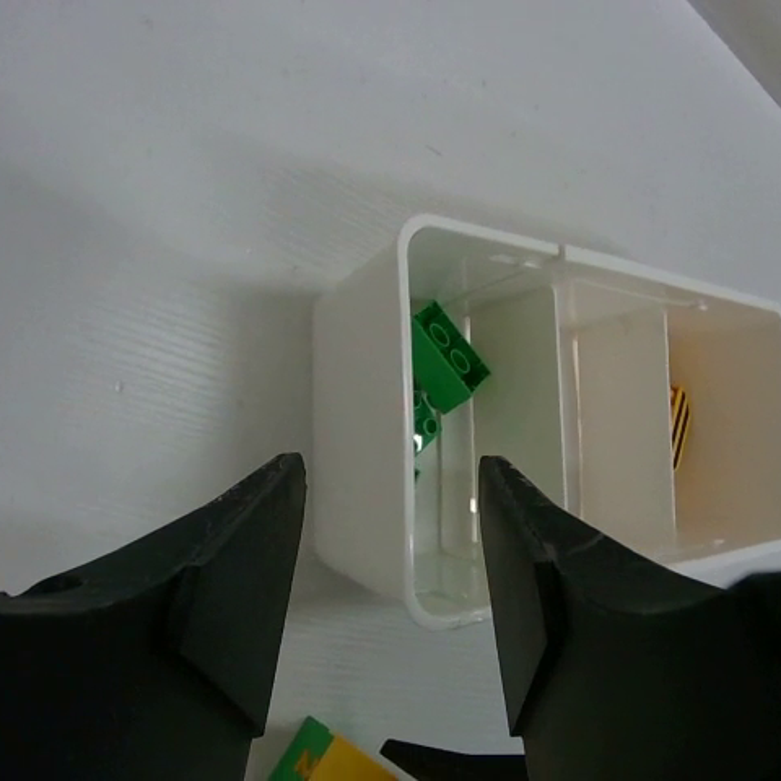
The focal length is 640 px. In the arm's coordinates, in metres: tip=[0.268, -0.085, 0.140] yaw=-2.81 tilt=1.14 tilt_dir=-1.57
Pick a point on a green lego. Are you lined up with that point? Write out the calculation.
Green lego: pixel (448, 366)
Going straight down, the gripper lands at: (215, 480)
Gap right in the picture ≈ 0.094 m
Gap up in the picture ≈ 0.052 m
Picture right, in the arm's axes = (cos(yaw), sin(yaw)) = (cos(-2.81), sin(-2.81)) = (-0.946, -0.326)
Picture up, in the arm's axes = (-sin(yaw), cos(yaw)) = (0.326, -0.946)
Move = gap right * picture right + gap up * picture up = 0.094 * (-0.946, -0.326) + 0.052 * (0.326, -0.946) = (-0.072, -0.080) m
Goal = tip + move = (0.268, -0.085) + (-0.072, -0.080) = (0.196, -0.165) m
Distance to move = sqrt((-0.072)^2 + (-0.080)^2) = 0.108 m
Lined up (within 0.02 m)? 0.108 >= 0.02, so no
